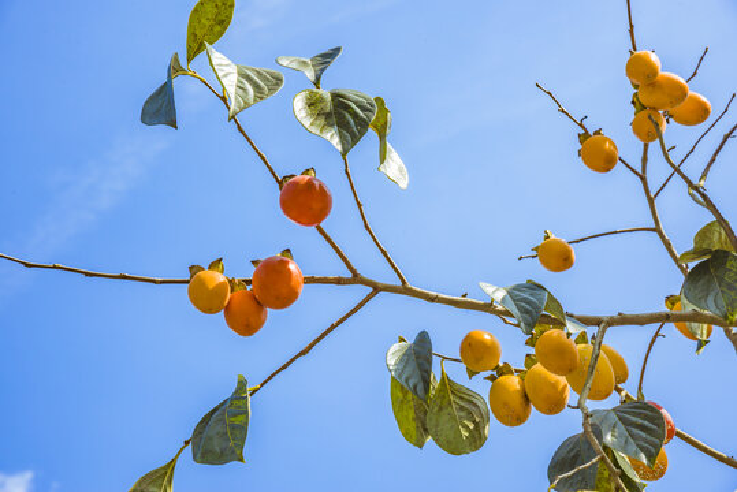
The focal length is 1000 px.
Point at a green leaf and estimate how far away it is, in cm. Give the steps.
Location: (223, 429)
Edges: (204, 463), (246, 381)
Size in pixels = sqrt((246 - 204)**2 + (463 - 381)**2) = 92 px
Actual size ~ 9.2 cm
Depth = focal length * actual size / size in pixels = 1000 * 9.2 / 92 = 100.0 cm
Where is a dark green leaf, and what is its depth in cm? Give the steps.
Location: (457, 417)
Edges: (442, 369), (468, 451)
Size in pixels = sqrt((468 - 442)**2 + (451 - 369)**2) = 86 px
Actual size ~ 9.2 cm
Depth = focal length * actual size / size in pixels = 1000 * 9.2 / 86 = 107.0 cm
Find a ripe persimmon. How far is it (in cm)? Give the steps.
Location: (599, 375)
Edges: (580, 345), (603, 399)
Size in pixels = sqrt((603 - 580)**2 + (399 - 345)**2) = 59 px
Actual size ~ 6.0 cm
Depth = focal length * actual size / size in pixels = 1000 * 6.0 / 59 = 101.7 cm
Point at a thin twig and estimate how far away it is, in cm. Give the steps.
Location: (598, 237)
Edges: (517, 258), (654, 227)
Size in pixels = sqrt((654 - 517)**2 + (258 - 227)**2) = 140 px
Actual size ~ 17.3 cm
Depth = focal length * actual size / size in pixels = 1000 * 17.3 / 140 = 123.6 cm
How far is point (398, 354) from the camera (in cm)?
103.8
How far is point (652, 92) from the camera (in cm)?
121.5
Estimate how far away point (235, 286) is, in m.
1.072
